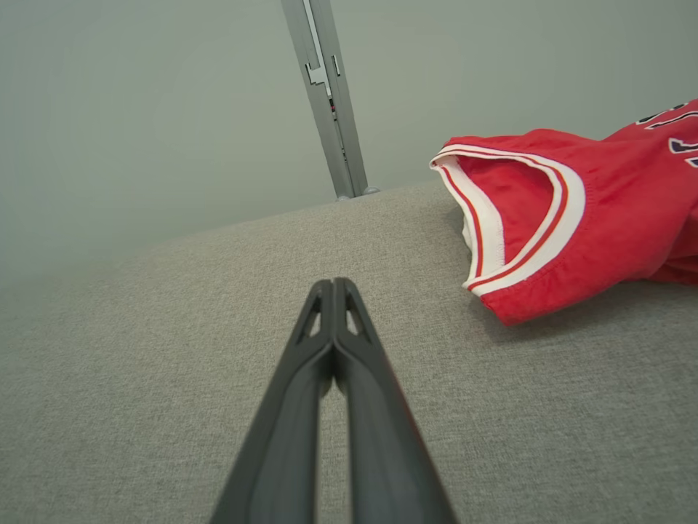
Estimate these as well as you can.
Camera-to-jersey located at (619, 212) range (mm)? A rough figure will do.
=> 212
The point at (524, 161) or the point at (572, 459): which one is farther away from the camera?
=> point at (524, 161)
So how far away from us is the point at (66, 276) in this picture (mm)? A rough figure will do.
=> 440
Assess if the point at (453, 190) is at a larger distance from the camera than the point at (275, 47). Yes or no?
=> no
How far apart are the jersey located at (619, 212) and the point at (453, 190) in real space, point to point (mm)? A rough figure will do.
=> 113
the point at (432, 82) or the point at (150, 453) nearer to camera
=> point at (150, 453)
What is the Euclidean distance between the point at (66, 276) and the point at (432, 82) (mm)? A rough figure will do.
=> 640
